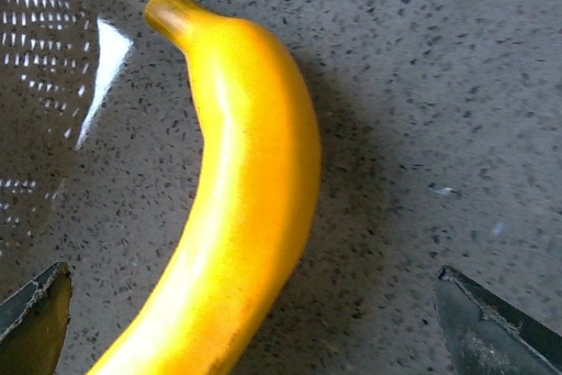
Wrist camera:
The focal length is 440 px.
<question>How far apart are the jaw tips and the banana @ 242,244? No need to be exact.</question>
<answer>1 inch</answer>
